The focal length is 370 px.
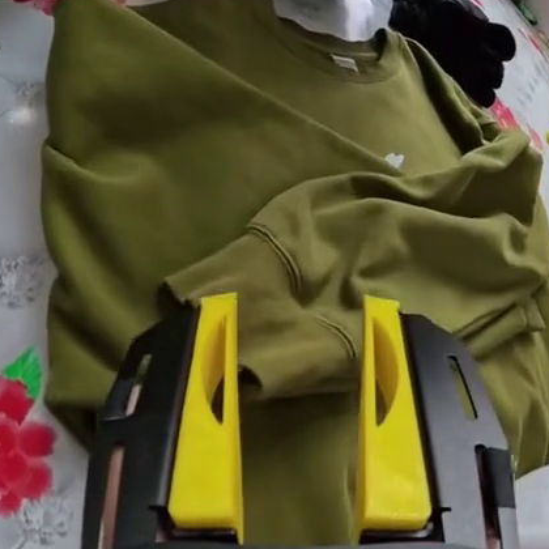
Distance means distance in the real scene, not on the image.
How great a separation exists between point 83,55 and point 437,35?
0.514 metres

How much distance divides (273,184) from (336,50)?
0.735 feet

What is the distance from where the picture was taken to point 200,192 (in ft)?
0.746

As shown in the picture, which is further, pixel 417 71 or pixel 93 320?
pixel 417 71

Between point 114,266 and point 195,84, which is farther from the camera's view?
point 195,84

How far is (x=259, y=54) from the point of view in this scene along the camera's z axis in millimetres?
304

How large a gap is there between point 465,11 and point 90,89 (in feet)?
1.855

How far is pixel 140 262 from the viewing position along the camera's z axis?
187mm

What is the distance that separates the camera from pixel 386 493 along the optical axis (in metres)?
0.060

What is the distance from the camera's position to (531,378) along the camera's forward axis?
1.079 feet

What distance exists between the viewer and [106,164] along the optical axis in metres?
0.193

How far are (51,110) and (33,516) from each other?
0.725ft

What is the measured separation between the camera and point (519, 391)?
316 millimetres

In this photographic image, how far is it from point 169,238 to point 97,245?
0.042m

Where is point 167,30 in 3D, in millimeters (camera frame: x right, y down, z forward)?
(-92, -204, 266)

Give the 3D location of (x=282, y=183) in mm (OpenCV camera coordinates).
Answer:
(6, -66, 262)

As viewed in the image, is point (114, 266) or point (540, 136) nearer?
point (114, 266)

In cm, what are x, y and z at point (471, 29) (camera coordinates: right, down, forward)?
(30.0, -39.5, 45.6)

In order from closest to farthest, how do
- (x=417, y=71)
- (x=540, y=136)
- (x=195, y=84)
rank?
(x=195, y=84)
(x=417, y=71)
(x=540, y=136)

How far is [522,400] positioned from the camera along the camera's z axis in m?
0.313

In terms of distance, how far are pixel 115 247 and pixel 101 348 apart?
5.1 centimetres

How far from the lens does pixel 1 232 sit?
185 millimetres

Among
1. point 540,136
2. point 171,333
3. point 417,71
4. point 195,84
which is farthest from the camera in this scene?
point 540,136
